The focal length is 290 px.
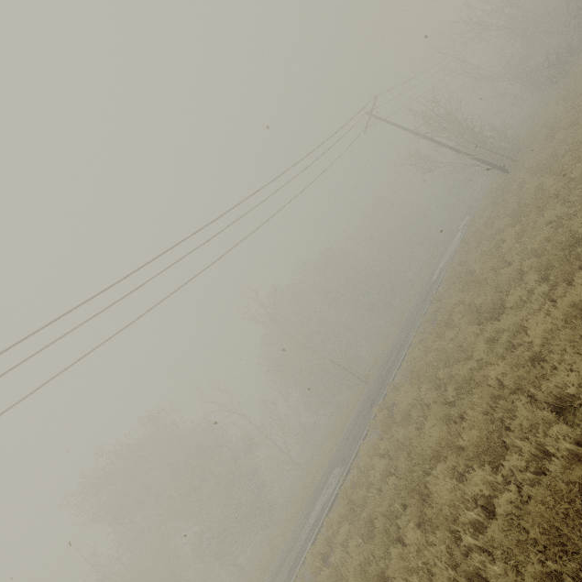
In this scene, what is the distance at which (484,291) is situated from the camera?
35.2ft

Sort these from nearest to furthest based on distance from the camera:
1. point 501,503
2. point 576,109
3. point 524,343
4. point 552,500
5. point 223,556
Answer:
point 552,500 → point 501,503 → point 524,343 → point 576,109 → point 223,556

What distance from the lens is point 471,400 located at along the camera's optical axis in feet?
25.0

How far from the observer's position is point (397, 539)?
7156mm

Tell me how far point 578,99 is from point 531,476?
1988 cm

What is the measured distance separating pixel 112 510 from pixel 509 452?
34488 millimetres

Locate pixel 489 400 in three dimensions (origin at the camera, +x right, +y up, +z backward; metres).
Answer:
(4.19, -2.29, -6.14)

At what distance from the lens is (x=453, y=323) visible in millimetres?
12815

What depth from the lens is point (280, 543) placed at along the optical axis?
20021 mm

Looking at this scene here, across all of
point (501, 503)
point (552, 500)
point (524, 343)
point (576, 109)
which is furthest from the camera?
point (576, 109)

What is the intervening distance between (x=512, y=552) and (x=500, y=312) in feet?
22.0

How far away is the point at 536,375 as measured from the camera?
18.5 feet

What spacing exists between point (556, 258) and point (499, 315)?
239 centimetres

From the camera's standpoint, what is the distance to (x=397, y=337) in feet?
83.4

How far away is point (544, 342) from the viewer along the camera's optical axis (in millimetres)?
5846

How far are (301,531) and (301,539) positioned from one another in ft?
4.05

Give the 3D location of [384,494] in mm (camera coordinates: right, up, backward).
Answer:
(2898, -6266, -9010)

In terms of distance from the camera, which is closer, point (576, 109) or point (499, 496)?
point (499, 496)

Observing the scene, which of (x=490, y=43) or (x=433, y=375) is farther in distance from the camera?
(x=490, y=43)

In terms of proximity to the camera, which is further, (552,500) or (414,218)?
(414,218)

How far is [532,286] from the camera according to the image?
791 cm
